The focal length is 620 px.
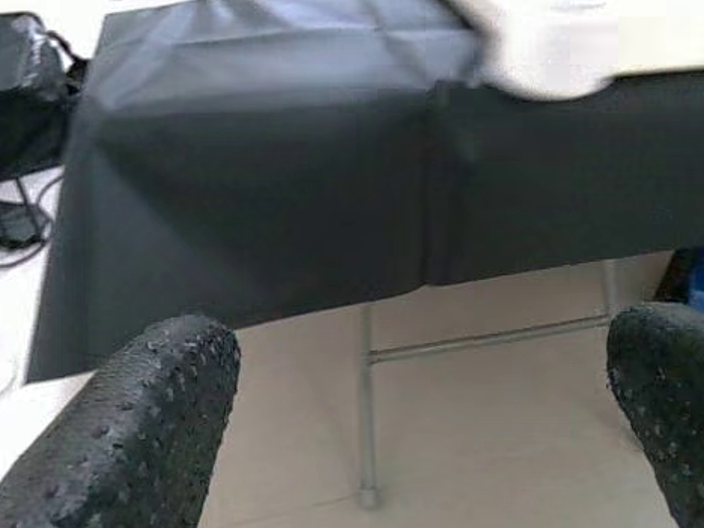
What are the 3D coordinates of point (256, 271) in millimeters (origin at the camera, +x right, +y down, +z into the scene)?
(-45, 4, 290)

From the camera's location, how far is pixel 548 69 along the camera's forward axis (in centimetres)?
27.6

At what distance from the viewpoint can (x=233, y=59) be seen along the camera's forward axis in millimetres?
297

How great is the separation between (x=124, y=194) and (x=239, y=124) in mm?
58

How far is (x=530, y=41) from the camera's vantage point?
0.28 m

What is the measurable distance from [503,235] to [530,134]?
0.178 feet

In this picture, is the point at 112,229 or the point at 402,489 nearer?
the point at 112,229

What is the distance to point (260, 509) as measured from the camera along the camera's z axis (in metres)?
0.88

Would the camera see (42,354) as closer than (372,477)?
Yes

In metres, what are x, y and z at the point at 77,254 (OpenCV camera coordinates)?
(-0.120, -0.004, 0.271)

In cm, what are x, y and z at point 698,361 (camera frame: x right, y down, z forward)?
(4.6, 1.3, 7.7)

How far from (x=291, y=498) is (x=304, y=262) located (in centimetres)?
69.2

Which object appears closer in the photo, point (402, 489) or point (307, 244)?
point (307, 244)

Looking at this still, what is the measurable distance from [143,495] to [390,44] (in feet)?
0.94

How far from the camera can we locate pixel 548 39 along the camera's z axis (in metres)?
0.27

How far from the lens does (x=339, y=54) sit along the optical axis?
30.2cm

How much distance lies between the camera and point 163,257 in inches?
10.91

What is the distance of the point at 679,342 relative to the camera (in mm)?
81

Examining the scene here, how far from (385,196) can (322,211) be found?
0.03 metres

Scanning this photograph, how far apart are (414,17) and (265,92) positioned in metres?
0.12

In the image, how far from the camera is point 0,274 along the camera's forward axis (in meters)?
1.26
